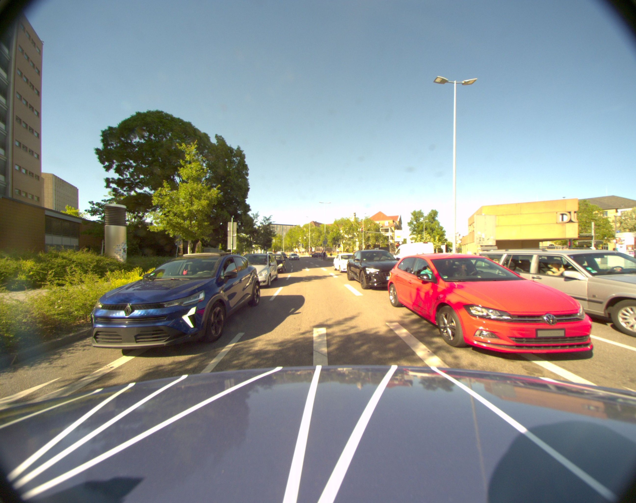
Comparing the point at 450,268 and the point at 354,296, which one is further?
the point at 354,296

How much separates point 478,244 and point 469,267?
901 cm

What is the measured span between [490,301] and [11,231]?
25418 mm

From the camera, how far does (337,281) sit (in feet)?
41.9

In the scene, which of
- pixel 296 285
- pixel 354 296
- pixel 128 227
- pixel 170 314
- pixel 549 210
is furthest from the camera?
pixel 549 210

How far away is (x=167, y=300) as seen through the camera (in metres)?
3.53

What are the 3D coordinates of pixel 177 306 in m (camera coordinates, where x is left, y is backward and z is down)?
(2.13, -3.37, 0.79)

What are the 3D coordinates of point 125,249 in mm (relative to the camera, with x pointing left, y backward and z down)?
(11626, -13414, -242)

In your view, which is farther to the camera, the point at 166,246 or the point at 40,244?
the point at 166,246

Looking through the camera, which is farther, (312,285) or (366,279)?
(312,285)

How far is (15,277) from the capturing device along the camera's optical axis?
8.75m

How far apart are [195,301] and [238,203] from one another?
2887cm

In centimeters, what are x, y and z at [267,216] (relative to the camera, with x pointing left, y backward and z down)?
(762, -3274, -543)

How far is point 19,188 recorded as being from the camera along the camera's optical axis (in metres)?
33.4

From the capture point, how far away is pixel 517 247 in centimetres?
3143

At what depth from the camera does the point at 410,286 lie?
4883 mm

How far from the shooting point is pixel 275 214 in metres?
32.8

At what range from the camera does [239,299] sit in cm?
531

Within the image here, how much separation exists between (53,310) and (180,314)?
3.57 meters

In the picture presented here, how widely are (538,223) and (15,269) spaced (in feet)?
144

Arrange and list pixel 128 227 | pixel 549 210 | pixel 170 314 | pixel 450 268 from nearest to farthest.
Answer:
pixel 170 314, pixel 450 268, pixel 128 227, pixel 549 210

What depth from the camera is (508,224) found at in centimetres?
2911

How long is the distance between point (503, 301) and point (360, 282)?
6.14m
